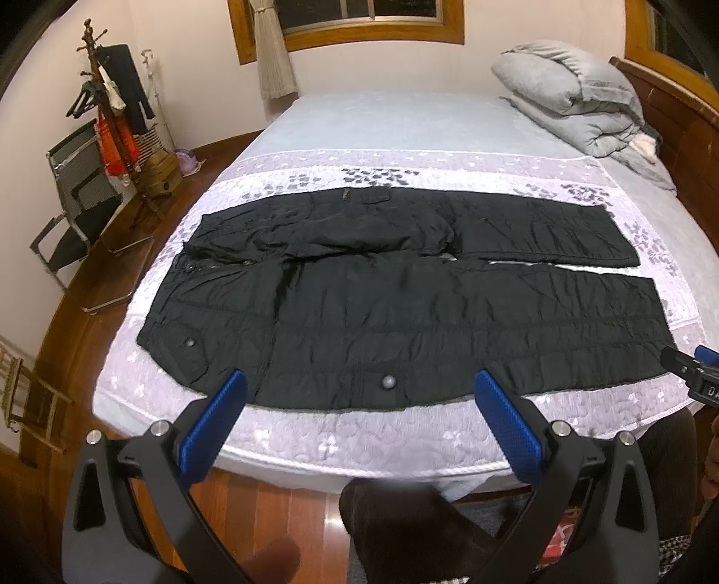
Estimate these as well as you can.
[request] Distance of the spot at [249, 325] from the lens (cm)? Round it. Digits only.
[reply] 34
[request] What distance is the spot at [468, 411] from the camera at (cm)? Round it. Digits only.
[reply] 28
[request] Give the pixel coordinates of the black quilted matt cloth pants.
[reply] [405, 324]
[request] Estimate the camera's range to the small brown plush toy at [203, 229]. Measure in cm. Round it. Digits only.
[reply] not in the image
